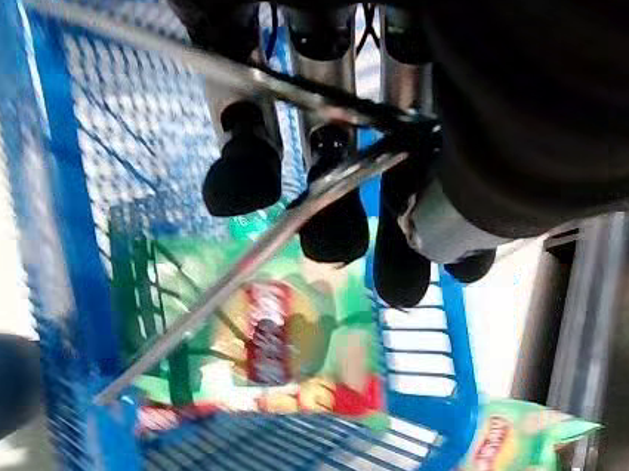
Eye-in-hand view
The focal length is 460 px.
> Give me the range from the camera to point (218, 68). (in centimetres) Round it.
Estimated at 11 cm.
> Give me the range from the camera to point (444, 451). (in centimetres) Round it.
Estimated at 36 cm.
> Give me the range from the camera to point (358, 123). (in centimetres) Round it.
Estimated at 11 cm.
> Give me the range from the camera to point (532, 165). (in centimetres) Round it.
Estimated at 6 cm.
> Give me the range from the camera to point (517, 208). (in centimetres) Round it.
Estimated at 7 cm.
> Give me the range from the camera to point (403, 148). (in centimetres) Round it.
Estimated at 11 cm.
